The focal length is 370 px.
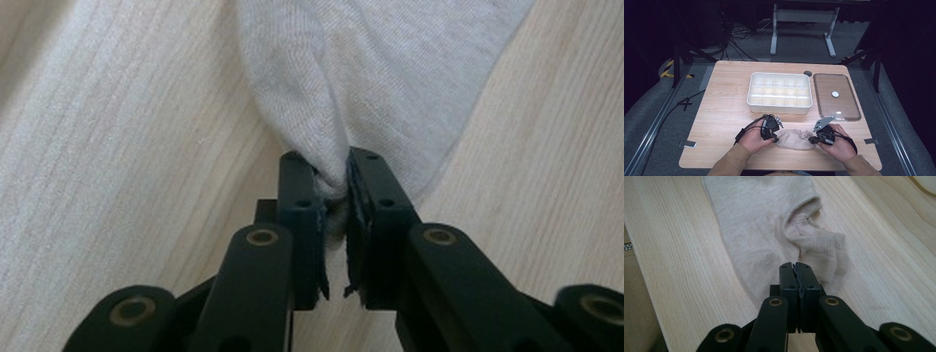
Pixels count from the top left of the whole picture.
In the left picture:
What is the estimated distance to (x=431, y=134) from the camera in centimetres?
11.9

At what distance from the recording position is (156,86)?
105mm

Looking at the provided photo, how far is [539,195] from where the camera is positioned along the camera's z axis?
12.7cm

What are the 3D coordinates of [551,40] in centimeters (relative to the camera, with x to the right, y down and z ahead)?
(8.2, -4.7, 13.1)

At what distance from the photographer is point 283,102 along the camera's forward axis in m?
0.096

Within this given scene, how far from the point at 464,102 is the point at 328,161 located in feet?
0.186

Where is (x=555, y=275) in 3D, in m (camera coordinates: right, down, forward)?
(0.082, 0.034, 0.126)

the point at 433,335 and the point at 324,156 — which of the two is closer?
the point at 433,335

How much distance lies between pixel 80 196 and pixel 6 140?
0.079 feet

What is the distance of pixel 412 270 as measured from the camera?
72mm

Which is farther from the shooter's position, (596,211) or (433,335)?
(596,211)

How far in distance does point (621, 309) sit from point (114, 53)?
12.6 centimetres

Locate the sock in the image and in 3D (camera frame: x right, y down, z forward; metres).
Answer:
(384, 57), at (0.020, -0.032, 0.103)

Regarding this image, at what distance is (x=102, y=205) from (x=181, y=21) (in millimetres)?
57

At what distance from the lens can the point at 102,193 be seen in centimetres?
10.1

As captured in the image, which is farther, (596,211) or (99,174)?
(596,211)

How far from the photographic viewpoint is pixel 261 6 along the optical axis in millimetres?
98

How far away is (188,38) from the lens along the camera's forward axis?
0.354 feet
